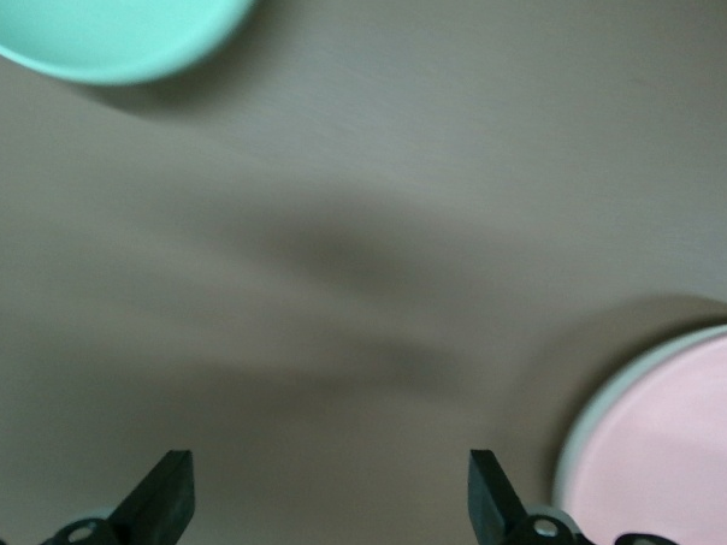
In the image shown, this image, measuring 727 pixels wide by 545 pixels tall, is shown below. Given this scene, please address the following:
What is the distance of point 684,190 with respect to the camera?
246 mm

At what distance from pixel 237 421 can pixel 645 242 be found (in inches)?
9.74

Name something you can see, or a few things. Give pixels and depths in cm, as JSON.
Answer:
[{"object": "pink plate", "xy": [665, 442], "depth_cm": 27.0}, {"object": "green bowl", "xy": [105, 33], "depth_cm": 20.3}, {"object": "beige plate", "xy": [574, 430], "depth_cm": 27.5}]

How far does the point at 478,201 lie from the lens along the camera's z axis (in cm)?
24.3

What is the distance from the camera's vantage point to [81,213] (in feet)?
0.773

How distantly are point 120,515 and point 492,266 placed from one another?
0.200 m

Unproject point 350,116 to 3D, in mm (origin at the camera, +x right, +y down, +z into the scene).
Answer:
(-6, -76, 230)

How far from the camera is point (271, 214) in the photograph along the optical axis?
9.44 inches

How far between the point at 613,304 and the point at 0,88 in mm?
331

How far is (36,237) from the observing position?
237 millimetres

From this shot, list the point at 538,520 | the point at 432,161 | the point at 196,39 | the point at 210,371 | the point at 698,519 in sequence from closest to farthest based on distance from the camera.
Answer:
the point at 538,520 → the point at 196,39 → the point at 432,161 → the point at 210,371 → the point at 698,519

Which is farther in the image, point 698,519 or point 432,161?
point 698,519

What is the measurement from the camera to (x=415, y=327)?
257 mm

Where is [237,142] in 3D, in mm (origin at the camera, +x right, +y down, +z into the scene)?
(-62, -64, 230)

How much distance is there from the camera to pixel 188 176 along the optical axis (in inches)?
9.19

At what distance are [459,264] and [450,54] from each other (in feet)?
0.340

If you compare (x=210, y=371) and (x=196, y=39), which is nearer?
(x=196, y=39)

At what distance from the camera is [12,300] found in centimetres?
24.4
